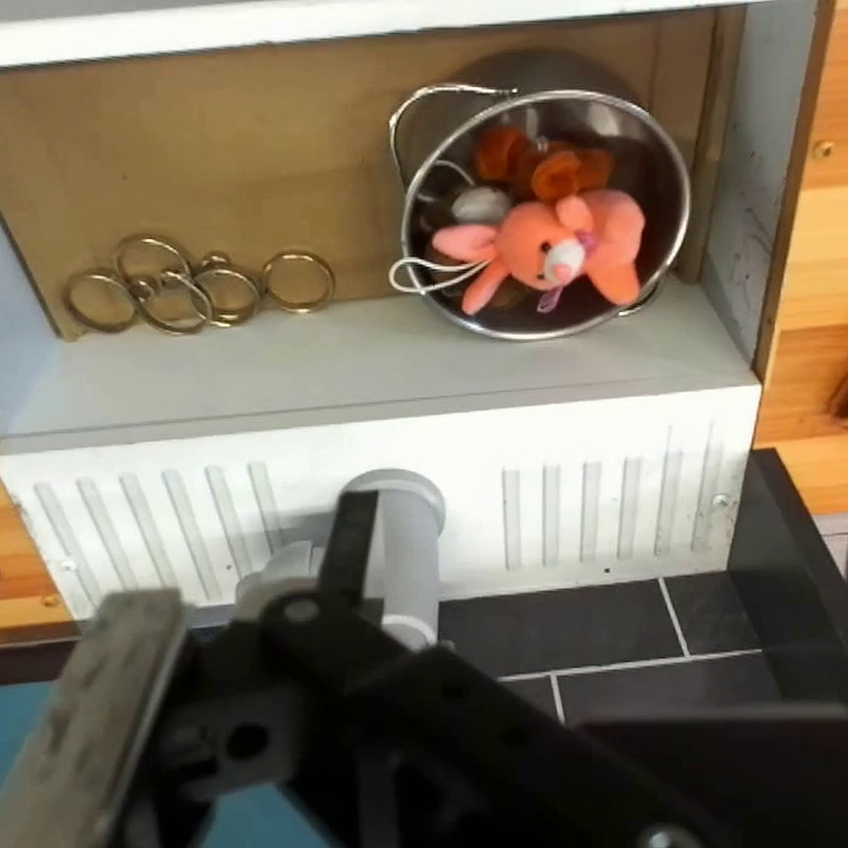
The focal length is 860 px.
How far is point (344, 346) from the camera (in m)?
0.400
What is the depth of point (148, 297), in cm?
41.3
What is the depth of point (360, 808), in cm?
9.7
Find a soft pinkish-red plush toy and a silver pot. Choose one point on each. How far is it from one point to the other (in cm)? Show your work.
Soft pinkish-red plush toy: pixel (570, 239), depth ≈ 35.1 cm
Silver pot: pixel (544, 92), depth ≈ 32.2 cm
Difference in the image plane ≈ 5.0 cm
Depth difference = 35.1 - 32.2 = 2.9 cm
Straight-line distance = √(difference in the image plane² + depth difference²) = √(5.0² + 2.9²) = 5.8 cm
